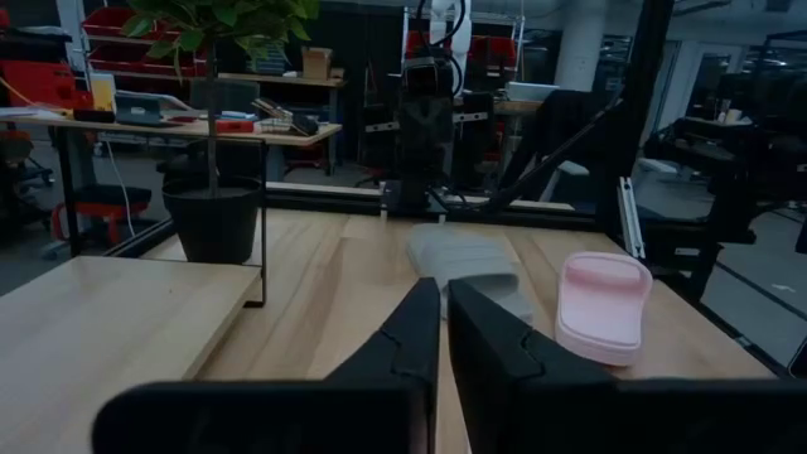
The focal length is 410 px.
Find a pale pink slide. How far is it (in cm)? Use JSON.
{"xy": [607, 281], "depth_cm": 52.0}
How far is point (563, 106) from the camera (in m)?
2.141
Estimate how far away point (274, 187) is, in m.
0.849
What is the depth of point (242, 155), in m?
2.340
